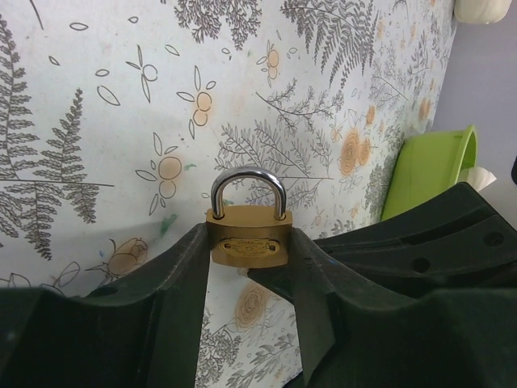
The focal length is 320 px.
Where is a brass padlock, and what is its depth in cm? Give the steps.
Position in the image: (248, 236)
Endpoints: (207, 217), (292, 217)
Apparent size = 292 - 207 = 85 px
True size ≈ 3.7 cm
Distance = focal length * true size / apparent size = 320 * 3.7 / 85 = 13.9 cm
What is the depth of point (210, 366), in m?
0.206
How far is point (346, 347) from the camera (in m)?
0.054
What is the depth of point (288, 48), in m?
0.196
